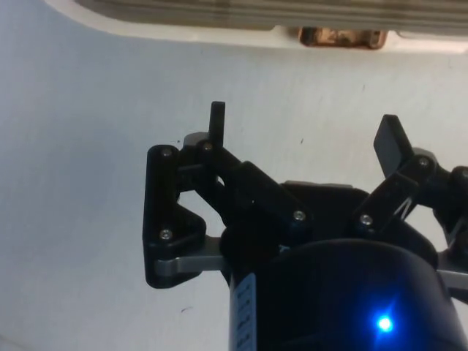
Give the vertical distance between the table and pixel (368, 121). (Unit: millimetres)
0mm.
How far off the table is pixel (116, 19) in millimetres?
142mm.
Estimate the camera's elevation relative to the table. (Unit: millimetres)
385mm.
